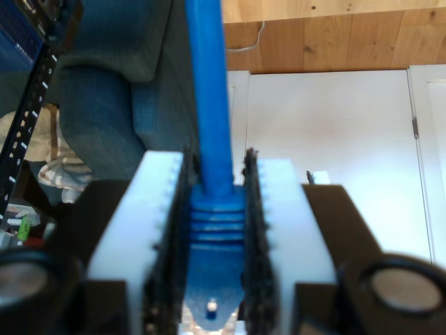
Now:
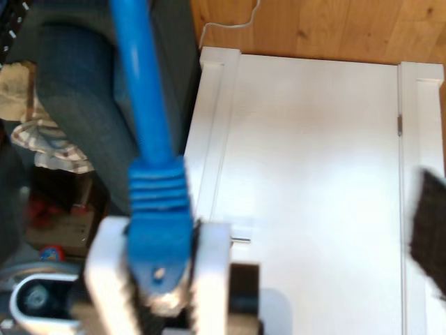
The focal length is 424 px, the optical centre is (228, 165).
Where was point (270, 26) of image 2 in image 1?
[276, 45]
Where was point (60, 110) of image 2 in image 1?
[85, 148]
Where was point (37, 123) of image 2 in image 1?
[62, 161]
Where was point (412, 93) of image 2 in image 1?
[424, 95]
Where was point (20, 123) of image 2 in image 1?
[46, 162]
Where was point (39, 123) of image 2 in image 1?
[63, 161]
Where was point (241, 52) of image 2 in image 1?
[250, 73]
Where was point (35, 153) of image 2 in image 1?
[62, 190]
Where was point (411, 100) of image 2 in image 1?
[424, 102]
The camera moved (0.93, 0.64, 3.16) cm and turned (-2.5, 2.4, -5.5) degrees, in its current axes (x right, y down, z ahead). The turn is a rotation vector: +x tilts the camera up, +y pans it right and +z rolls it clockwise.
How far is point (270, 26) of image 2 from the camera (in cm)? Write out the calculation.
In image 1: (276, 45)
Lens distortion: small
Corrected for the turn = (276, 45) rotated by (2.5, -2.4, 5.5) degrees = (271, 30)
Disparity in y = 30 - 26 = 4 px, too small to triangulate
Estimated depth: about 186.0 cm
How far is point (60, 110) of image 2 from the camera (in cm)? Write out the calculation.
In image 1: (85, 148)
Lens distortion: small
Corrected for the turn = (85, 148) rotated by (2.5, -2.4, 5.5) degrees = (68, 114)
Disparity in x = 68 - 60 = 8 px, too small to triangulate
Estimated depth: about 108.1 cm
